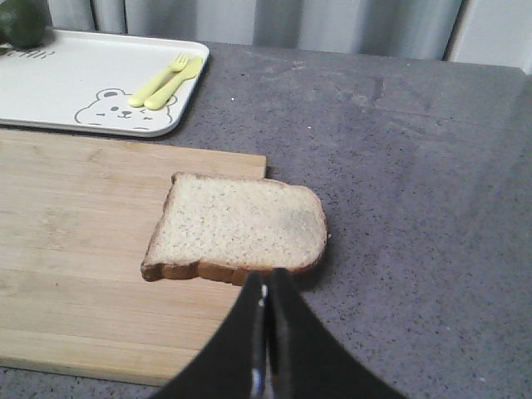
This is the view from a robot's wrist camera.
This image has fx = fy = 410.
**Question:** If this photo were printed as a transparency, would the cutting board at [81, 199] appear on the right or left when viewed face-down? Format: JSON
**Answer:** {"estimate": "right"}

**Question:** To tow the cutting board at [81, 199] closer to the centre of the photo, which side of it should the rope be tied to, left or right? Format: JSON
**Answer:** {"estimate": "right"}

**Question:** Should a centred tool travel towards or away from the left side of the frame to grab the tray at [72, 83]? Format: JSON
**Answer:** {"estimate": "towards"}

